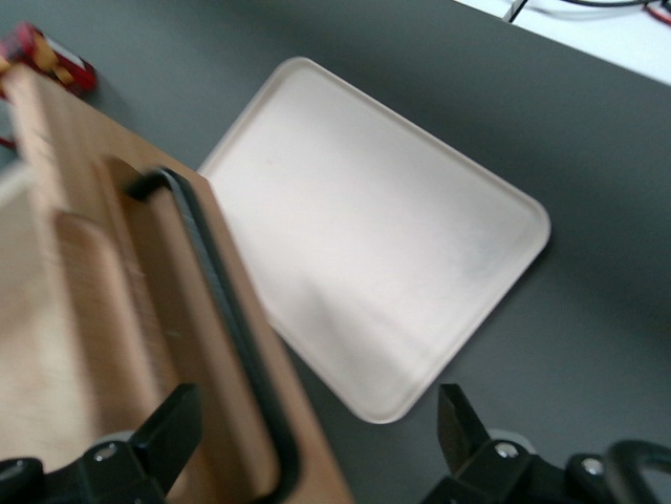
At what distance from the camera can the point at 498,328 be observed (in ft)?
1.245

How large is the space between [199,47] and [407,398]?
0.537 metres

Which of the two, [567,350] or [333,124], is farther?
[333,124]

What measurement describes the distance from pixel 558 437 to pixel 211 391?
31.4 centimetres

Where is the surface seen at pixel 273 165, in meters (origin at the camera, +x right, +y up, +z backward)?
(-0.082, 0.107, -0.494)

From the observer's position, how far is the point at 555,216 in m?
0.380

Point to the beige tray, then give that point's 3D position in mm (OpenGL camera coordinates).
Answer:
(377, 242), at (40, 11, -433)

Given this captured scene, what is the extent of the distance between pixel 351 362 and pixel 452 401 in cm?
30.6

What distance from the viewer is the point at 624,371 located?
341mm

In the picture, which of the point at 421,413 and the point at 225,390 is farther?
the point at 421,413

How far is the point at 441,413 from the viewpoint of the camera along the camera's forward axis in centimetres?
13.2

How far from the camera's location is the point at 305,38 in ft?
1.675

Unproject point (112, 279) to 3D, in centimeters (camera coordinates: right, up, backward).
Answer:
(-10.4, -1.2, -18.3)

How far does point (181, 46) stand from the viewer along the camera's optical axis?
22.91 inches

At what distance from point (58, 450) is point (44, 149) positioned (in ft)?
0.648

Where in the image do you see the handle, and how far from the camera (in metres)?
[225,305], 0.189 metres

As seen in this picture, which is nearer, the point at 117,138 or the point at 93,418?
the point at 93,418

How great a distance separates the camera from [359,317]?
1.395 ft

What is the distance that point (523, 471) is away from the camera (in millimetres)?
88
